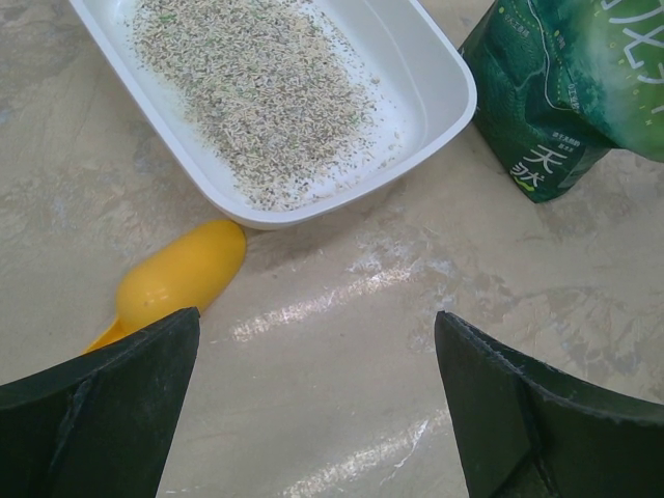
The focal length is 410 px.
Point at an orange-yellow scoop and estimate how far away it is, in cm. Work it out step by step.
Position in the image: (190, 272)
Edge pixels: (109, 328), (245, 238)
Size in the image = sqrt((245 - 109)**2 + (328 - 238)**2) = 163 px
Real size ~ 12.2 cm
Depth = focal length * real size / size in the image = 410 * 12.2 / 163 = 30.7 cm
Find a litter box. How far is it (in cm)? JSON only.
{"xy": [427, 85], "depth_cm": 41.3}
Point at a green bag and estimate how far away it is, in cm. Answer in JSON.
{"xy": [568, 72], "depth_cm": 32.8}
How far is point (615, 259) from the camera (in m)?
0.45
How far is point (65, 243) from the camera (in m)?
0.32
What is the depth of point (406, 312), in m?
0.37
